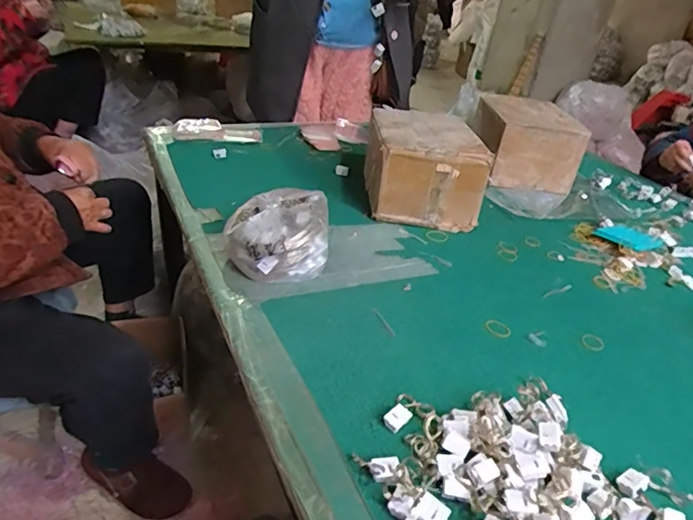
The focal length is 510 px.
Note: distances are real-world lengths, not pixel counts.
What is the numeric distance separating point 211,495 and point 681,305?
97.4 centimetres

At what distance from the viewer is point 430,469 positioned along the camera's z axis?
0.483 meters

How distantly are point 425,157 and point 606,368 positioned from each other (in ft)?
1.456

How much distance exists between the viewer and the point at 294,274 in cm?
75.9

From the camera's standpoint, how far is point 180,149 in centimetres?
124.4

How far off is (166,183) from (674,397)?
93.8cm

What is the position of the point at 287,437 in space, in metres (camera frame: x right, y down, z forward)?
(-0.061, 0.182, 0.523)

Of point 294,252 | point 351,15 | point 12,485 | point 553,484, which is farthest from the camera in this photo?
point 351,15

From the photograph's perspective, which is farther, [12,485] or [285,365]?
[12,485]

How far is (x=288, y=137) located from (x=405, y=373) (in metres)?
0.834

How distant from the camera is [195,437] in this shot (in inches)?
45.81

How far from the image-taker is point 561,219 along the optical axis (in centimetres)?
107.5

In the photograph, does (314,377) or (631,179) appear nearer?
(314,377)

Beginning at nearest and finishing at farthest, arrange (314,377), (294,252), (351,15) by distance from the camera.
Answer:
(314,377) → (294,252) → (351,15)

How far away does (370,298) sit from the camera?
0.752 metres

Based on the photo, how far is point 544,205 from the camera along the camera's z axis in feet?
3.709

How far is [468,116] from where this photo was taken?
4.675ft

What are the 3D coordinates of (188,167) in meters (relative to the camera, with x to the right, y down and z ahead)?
(-0.382, -0.223, 1.228)

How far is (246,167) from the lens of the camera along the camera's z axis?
3.901ft

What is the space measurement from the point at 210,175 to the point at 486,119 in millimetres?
685

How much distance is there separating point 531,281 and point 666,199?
0.640 metres

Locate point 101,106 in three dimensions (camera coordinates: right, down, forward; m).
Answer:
(-1.206, -0.756, 2.504)

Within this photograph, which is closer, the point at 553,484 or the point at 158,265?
the point at 553,484
